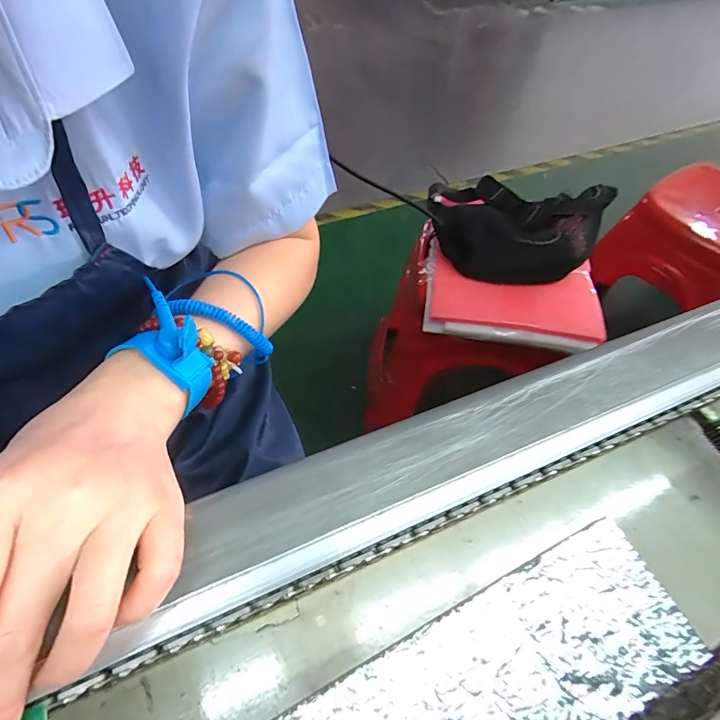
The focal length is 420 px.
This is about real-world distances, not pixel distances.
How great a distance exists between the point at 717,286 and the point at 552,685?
2.963 ft

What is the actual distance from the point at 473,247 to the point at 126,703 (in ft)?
2.060

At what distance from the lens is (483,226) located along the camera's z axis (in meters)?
0.637

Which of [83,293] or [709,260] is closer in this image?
[83,293]

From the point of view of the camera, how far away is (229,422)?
1.259ft

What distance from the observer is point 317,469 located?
0.197m

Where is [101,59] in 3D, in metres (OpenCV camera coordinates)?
(-0.101, -0.117, 0.163)

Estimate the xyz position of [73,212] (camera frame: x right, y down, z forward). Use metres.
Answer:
(-0.139, -0.072, 0.203)

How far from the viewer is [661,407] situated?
0.236m

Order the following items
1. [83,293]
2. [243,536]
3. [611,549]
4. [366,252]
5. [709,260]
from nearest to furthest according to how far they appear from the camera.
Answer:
[243,536] < [83,293] < [611,549] < [709,260] < [366,252]

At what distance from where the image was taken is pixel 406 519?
0.190 metres

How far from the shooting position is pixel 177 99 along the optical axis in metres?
0.196

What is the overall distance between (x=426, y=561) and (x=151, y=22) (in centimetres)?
32.6

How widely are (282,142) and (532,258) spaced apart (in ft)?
1.490

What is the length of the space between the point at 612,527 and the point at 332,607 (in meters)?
0.200

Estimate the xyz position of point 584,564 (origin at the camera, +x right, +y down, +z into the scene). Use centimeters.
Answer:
(14.9, 13.5, 27.8)

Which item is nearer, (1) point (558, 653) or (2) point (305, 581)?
(2) point (305, 581)

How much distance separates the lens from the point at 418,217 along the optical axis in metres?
1.371

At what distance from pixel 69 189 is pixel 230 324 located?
4.05 inches

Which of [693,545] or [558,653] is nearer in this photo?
[558,653]

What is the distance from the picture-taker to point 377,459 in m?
0.201

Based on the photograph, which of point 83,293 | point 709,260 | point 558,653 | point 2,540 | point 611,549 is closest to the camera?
point 2,540

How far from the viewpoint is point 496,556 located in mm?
282
